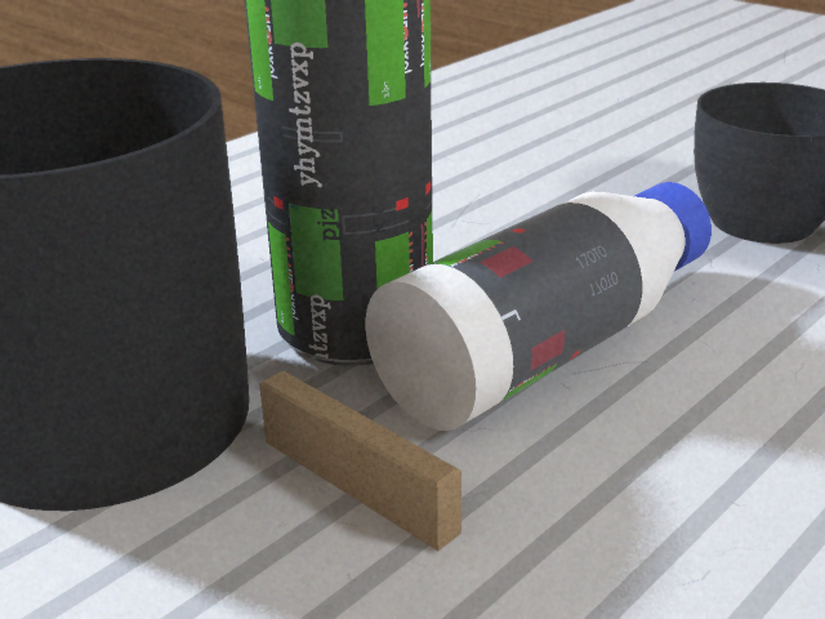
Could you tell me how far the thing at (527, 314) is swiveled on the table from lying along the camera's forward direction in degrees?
48

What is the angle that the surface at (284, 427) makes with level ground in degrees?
90

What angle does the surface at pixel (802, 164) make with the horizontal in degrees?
88

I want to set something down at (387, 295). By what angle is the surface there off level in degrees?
90

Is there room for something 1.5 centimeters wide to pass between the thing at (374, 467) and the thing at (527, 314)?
Yes

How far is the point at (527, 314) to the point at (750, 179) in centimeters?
14.1

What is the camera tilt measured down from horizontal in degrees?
30

